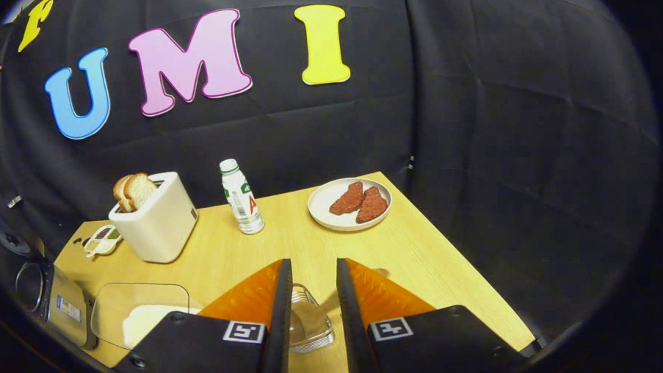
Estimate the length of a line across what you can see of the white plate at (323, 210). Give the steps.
Physical size ≈ 20.5 cm
Opposite edges: (308, 207), (391, 202)
Size in the image = √((391 - 308)² + (207 - 202)²) = 83 px
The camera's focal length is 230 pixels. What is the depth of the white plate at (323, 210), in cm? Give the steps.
Depth = focal length × physical size / size in the image = 230 × 20.5 / 83 = 56.8 cm
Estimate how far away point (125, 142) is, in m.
0.583
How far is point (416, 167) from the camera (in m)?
0.871
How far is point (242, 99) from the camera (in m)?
0.659
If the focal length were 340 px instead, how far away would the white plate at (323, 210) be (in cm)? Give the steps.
Depth = focal length × physical size / size in the image = 340 × 20.5 / 83 = 84.0 cm
